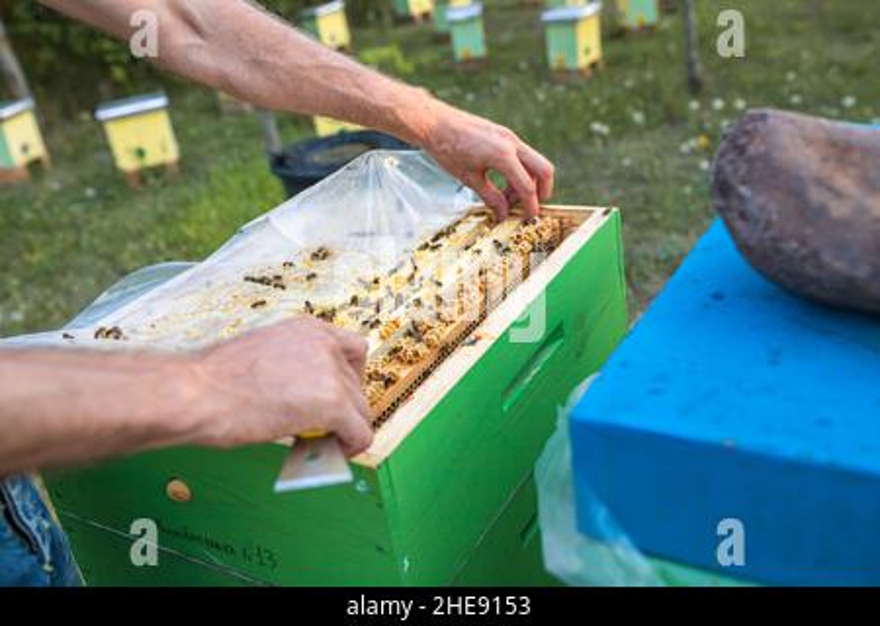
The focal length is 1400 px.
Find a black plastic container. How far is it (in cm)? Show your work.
Pixel: (327, 157)
Edge pixels: (272, 173), (409, 145)
Size in pixels = sqrt((409 - 272)**2 + (173 - 145)**2) = 140 px
Real size ~ 42.0 cm
Distance from the camera = focal length * real size / size in pixels = 1400 * 42.0 / 140 = 420.0 cm
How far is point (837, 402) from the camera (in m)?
2.248
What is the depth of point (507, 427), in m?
2.733
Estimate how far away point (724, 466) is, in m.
2.227
